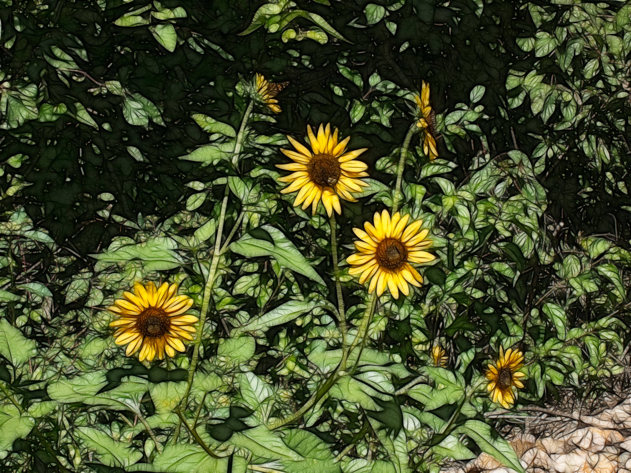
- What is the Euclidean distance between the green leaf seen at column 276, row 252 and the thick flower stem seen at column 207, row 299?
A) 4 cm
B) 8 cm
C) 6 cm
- B
